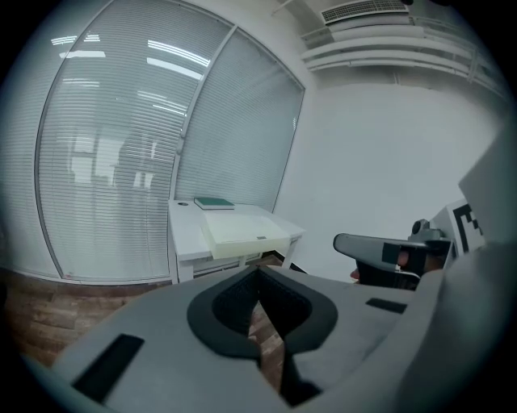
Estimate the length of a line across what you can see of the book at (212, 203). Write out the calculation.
Physical size: about 26.8 cm
Edges: (195, 203), (233, 203)
Size in pixels = 233 - 195 = 38 px
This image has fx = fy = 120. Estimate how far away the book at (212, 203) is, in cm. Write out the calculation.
Distance from the camera = focal length * physical size / size in pixels = 120 * 26.8 / 38 = 84.6 cm
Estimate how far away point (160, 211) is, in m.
0.723
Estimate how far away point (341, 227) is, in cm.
104.7
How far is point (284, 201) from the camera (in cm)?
140.3
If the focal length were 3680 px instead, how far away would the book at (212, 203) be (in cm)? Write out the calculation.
Distance from the camera = focal length * physical size / size in pixels = 3680 * 26.8 / 38 = 2595.4 cm
